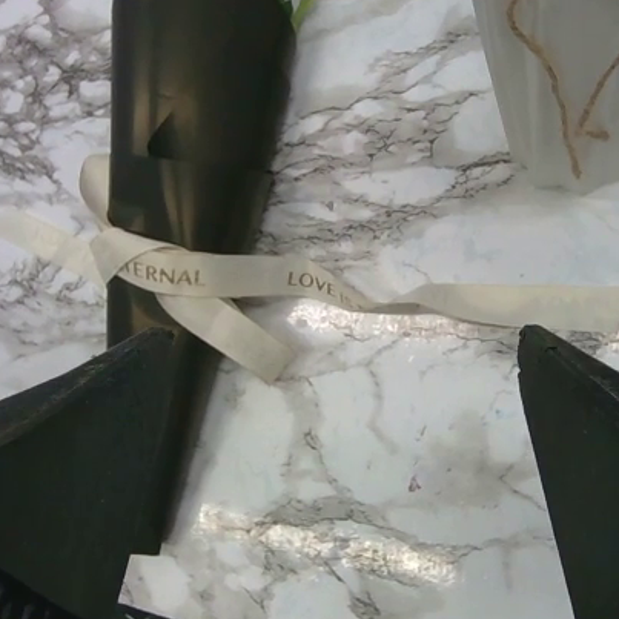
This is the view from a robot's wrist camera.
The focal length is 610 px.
Would pulling the wrapper at (x=203, y=36) toward the marble at (x=364, y=490) mean dragging it to the left in the image?
Answer: No
Would it be a mistake to describe the wrapper at (x=203, y=36) as being to the right of the marble at (x=364, y=490) in this photo?
Answer: Yes
